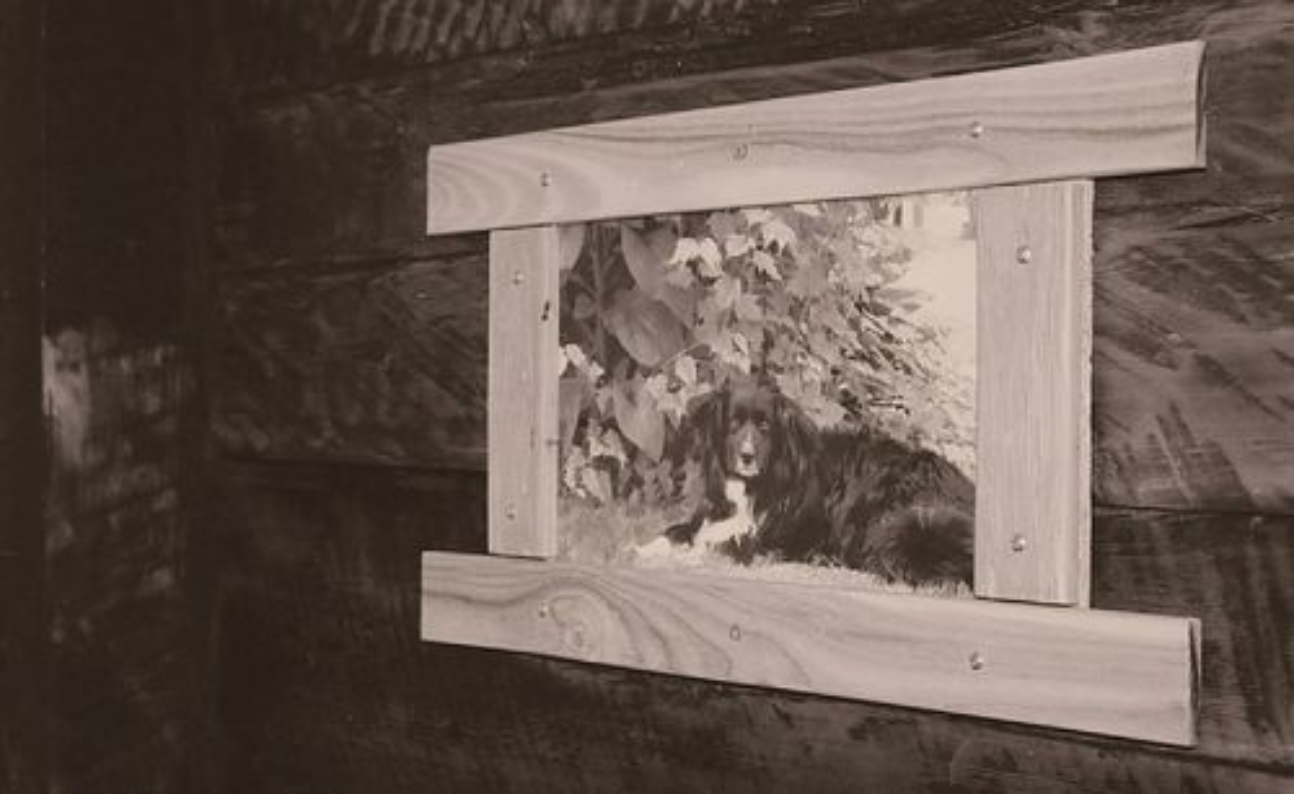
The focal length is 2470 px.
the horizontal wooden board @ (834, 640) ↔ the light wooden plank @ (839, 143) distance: 0.4 meters
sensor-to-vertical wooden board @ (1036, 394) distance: 1.7 meters
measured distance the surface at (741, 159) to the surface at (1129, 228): 0.3 meters
